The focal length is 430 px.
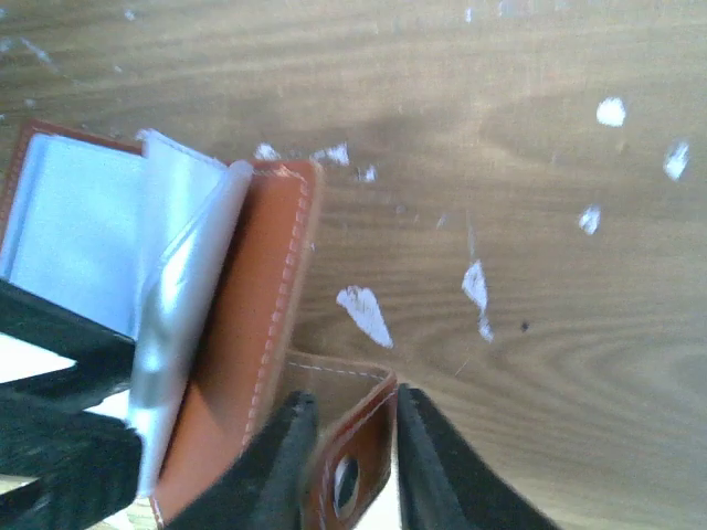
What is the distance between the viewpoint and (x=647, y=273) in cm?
11.7

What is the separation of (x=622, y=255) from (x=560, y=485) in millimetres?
66

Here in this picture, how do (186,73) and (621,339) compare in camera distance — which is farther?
(186,73)

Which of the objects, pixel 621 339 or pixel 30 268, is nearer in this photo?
pixel 621 339

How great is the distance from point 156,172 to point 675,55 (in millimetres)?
141

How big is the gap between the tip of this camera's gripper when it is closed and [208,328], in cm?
4.2

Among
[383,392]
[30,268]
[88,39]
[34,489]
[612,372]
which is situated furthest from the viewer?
[88,39]

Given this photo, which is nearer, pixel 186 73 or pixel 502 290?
pixel 502 290

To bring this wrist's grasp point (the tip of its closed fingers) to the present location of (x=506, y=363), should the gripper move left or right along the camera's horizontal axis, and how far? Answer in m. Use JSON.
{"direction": "right", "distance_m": 0.043}

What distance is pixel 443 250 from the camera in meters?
0.130

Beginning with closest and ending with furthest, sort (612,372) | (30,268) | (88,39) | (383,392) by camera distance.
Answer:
(383,392) < (612,372) < (30,268) < (88,39)

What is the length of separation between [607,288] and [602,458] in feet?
0.152

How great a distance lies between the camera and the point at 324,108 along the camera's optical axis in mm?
142

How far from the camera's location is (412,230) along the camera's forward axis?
13.2cm

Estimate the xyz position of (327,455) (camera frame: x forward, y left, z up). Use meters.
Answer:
(0.077, 0.005, -0.034)

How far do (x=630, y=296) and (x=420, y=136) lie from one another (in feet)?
0.247

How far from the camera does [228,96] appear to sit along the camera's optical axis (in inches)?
5.91

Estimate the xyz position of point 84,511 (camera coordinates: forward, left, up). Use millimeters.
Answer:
(78, 49, -45)

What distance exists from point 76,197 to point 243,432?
0.321 feet

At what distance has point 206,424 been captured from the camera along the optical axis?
4.08 inches

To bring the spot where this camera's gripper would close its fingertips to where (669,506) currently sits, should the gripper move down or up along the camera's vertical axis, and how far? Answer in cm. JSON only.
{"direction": "down", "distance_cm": 3.0}

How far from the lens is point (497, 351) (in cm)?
12.4

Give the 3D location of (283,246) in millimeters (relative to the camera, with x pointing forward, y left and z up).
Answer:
(95, 16, 4)

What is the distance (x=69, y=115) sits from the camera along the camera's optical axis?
0.166 m

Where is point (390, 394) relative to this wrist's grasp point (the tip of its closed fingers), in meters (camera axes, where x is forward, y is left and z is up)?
(0.001, -0.007, 0.004)

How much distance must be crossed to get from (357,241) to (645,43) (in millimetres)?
99

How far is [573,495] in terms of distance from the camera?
0.385 feet
